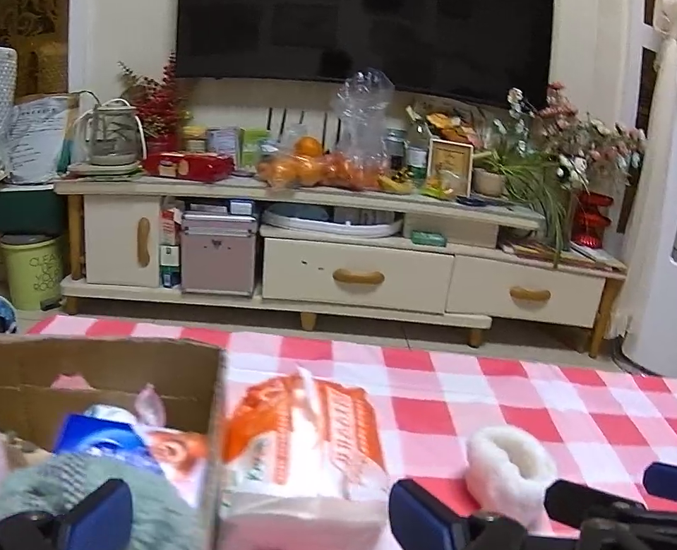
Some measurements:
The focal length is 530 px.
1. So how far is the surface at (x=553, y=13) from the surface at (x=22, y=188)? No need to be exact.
6 feet
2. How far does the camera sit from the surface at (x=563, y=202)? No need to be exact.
5 feet
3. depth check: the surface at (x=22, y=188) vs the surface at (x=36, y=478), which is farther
the surface at (x=22, y=188)
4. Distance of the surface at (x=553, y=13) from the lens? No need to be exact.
5 feet
